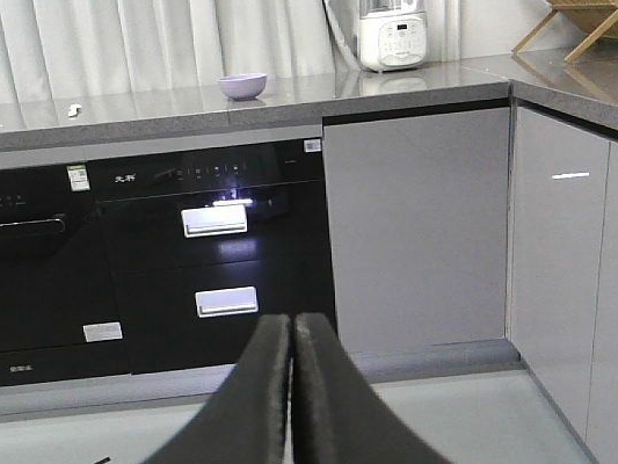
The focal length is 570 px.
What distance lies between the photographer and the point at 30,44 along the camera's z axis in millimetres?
1891

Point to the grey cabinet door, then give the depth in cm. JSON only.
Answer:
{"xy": [416, 225], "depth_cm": 150.0}

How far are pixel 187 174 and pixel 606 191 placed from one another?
905mm

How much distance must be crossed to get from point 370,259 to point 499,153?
414mm

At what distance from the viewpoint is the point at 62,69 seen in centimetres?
192.3

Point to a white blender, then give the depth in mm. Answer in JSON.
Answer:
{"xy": [392, 17], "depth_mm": 1666}

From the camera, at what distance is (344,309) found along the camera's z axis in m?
1.566

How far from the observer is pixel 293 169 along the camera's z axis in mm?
1420

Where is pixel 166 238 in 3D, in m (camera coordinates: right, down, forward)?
(-0.366, 0.017, 1.477)

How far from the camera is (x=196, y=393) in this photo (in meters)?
1.669

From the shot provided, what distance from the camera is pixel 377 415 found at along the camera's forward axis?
83 mm

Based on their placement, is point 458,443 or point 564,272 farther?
point 458,443

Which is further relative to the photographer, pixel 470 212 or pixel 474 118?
pixel 470 212

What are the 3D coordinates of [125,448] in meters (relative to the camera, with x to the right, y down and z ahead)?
(-0.476, 0.561, 1.519)

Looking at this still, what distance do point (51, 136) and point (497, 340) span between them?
1.286 meters

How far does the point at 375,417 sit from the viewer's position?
0.082m

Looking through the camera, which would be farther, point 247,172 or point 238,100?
point 238,100

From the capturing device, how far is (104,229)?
1473mm

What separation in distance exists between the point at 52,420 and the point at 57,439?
0.090 meters
